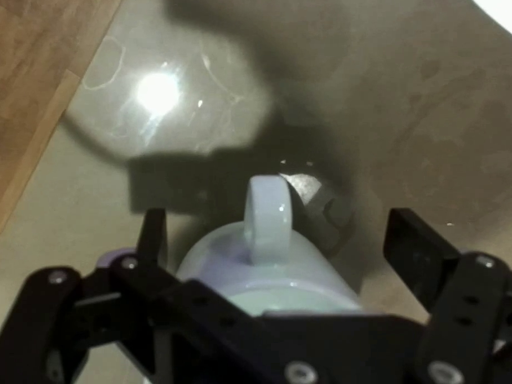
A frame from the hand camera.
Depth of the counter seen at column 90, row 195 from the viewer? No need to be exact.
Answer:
Approximately 20 cm.
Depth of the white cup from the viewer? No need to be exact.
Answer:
Approximately 16 cm.
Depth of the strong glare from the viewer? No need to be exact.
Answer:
Approximately 18 cm.
